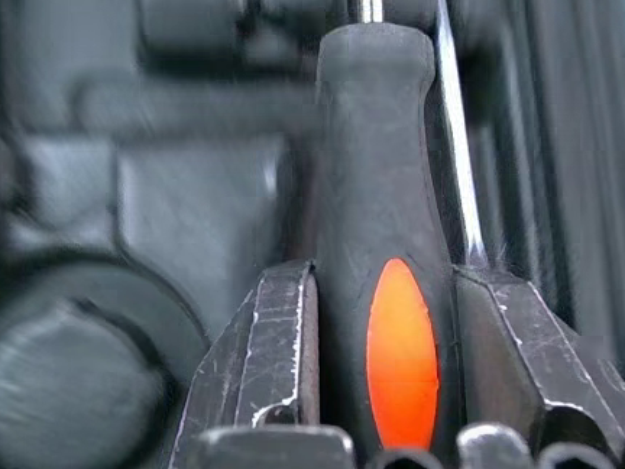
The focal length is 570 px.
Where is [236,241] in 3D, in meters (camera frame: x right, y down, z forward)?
(-0.015, 0.001, 0.114)

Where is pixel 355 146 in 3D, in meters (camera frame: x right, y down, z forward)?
(0.007, -0.013, 0.087)

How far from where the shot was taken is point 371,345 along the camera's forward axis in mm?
79

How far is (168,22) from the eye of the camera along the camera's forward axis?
12.2 centimetres

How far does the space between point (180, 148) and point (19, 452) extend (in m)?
0.065

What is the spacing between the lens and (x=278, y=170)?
4.68 inches

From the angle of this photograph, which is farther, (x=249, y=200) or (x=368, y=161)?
(x=249, y=200)

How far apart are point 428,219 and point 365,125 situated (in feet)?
0.057

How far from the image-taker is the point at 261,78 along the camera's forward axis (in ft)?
0.418

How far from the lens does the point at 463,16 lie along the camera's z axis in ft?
0.426

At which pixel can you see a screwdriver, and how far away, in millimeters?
(376,181), 85 millimeters

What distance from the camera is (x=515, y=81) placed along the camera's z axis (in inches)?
4.92

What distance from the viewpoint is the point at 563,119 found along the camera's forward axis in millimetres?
122

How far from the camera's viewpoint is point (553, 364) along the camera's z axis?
6.2cm

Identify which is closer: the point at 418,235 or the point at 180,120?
the point at 418,235

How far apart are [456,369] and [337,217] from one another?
2.8cm

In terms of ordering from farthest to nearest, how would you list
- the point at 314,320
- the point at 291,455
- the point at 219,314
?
the point at 219,314
the point at 314,320
the point at 291,455

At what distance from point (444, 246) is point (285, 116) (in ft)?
0.173
